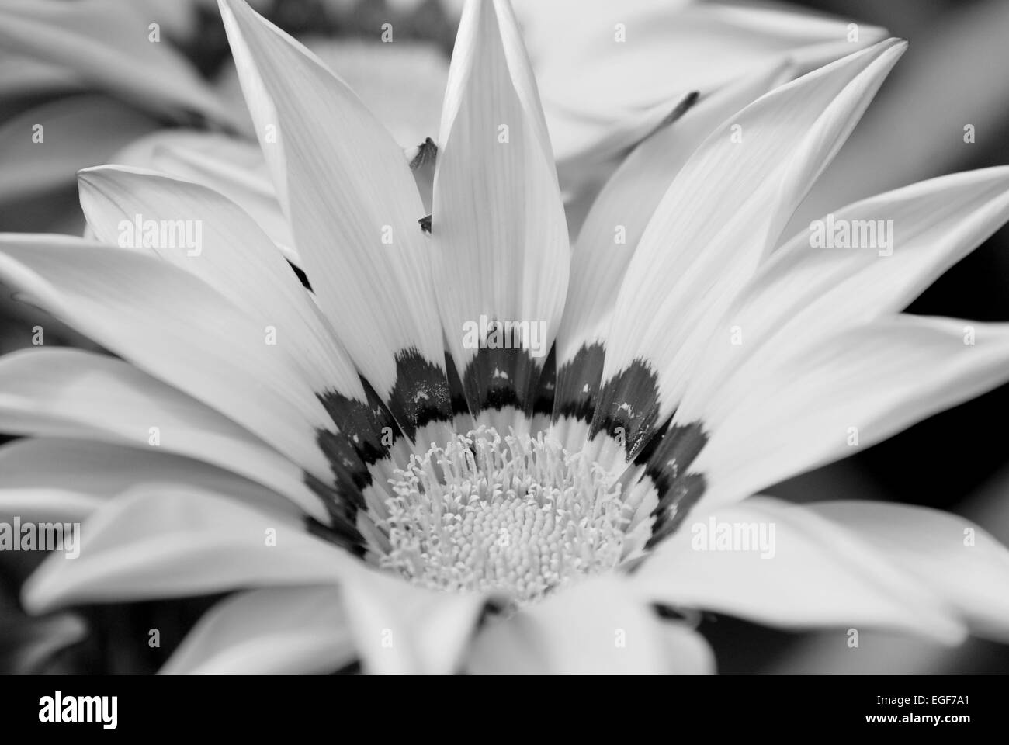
pixel (x=116, y=400) ↔ the white petal at (x=726, y=224) distance	5 cm.
the narrow petal at (x=182, y=551) ↔ the yellow-white center florets at (x=503, y=517) distance	3 cm.
pixel (x=326, y=139) ↔ pixel (x=533, y=289) distance	2 cm.
farther object (the yellow-white center florets | the narrow petal at (x=182, y=551))	The yellow-white center florets.
the white petal at (x=726, y=224) depth value	13 cm.
